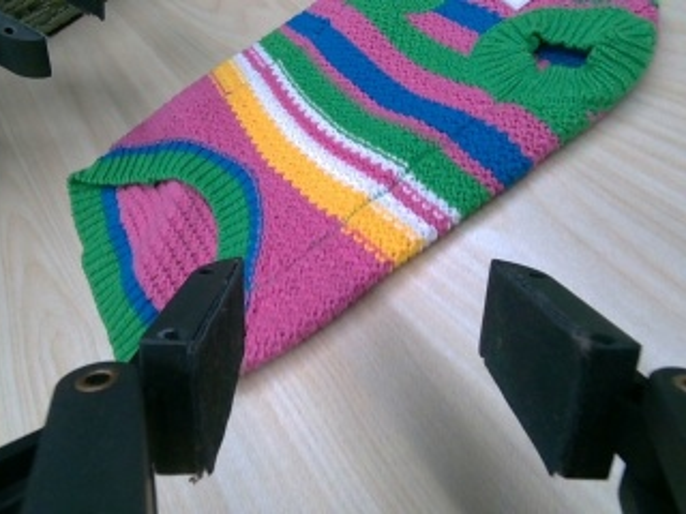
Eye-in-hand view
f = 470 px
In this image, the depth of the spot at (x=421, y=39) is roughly 21.8 cm.
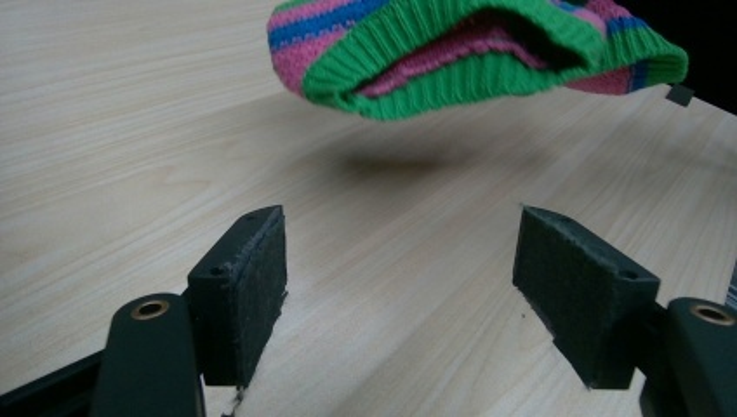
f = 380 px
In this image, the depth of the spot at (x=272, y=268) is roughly 8.9 cm.
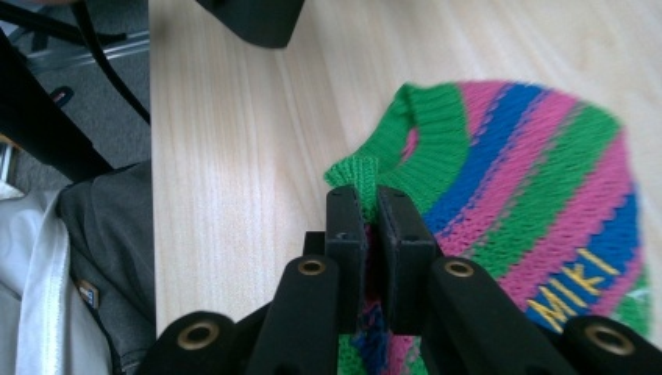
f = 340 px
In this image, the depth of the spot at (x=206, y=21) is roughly 22.1 cm.
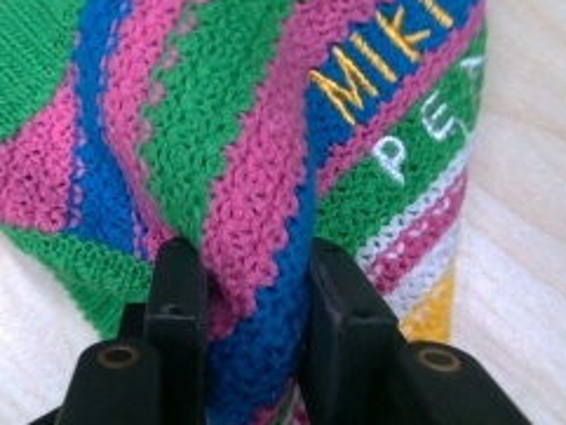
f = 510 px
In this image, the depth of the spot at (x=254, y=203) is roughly 8.4 cm.
